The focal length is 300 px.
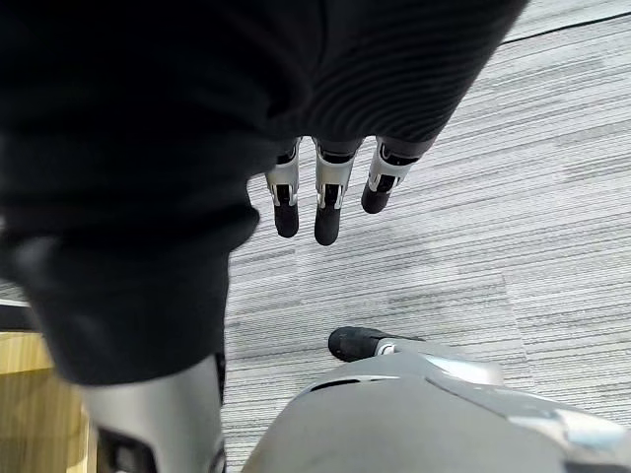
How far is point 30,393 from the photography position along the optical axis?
1.185 ft

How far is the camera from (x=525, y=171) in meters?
0.538

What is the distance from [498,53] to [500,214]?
0.351 meters

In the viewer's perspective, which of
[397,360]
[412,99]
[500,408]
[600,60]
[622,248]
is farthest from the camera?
[600,60]

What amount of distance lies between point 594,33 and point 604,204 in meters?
0.360

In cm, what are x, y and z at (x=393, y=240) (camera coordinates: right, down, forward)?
(17.0, -1.7, 58.0)

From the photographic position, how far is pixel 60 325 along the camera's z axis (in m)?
0.049

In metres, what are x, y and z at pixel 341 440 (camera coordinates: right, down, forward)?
(0.010, 0.053, 0.082)

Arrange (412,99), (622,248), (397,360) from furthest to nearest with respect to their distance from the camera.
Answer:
(622,248), (397,360), (412,99)

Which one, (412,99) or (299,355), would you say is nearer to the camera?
(412,99)

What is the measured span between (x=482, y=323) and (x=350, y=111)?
1.782ft

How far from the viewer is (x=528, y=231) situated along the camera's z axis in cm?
51.4

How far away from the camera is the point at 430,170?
1.939 feet

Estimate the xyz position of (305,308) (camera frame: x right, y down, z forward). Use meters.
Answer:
(-0.003, 0.120, 0.601)

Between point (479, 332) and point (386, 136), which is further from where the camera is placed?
point (479, 332)

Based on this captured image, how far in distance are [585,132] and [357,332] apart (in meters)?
0.545

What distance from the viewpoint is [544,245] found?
1.647 feet

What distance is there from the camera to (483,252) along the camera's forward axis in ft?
1.731

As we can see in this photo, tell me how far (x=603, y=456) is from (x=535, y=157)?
0.608 m

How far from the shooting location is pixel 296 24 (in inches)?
1.71

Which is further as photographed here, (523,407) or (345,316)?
(345,316)

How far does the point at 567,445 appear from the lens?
0.284ft

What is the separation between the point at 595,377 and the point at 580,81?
0.528 m
